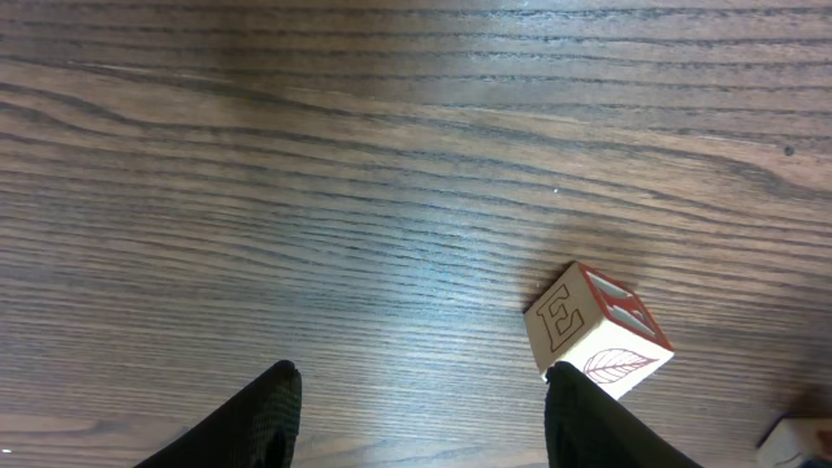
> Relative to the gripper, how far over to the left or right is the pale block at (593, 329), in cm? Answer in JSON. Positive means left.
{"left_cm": -5}
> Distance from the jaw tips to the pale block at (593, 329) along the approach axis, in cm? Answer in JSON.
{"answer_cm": 3}
